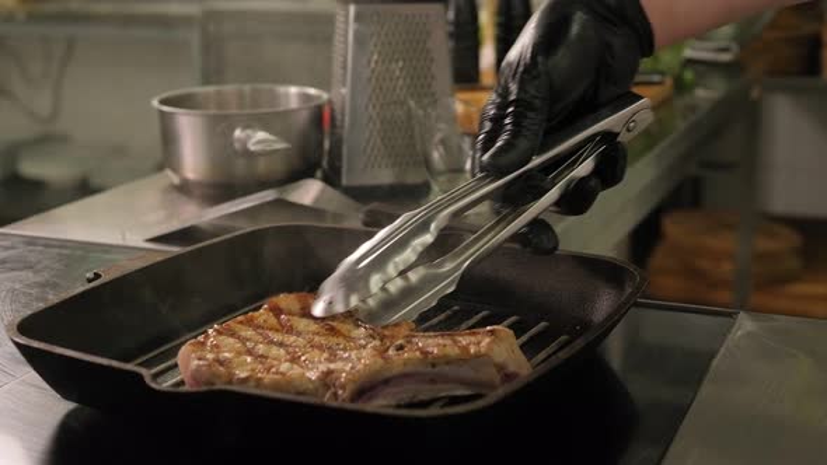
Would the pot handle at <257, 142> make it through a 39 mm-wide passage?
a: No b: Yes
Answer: b
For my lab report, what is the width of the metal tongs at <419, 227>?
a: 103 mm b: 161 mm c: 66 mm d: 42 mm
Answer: d
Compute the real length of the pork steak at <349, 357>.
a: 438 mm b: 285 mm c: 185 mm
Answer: c
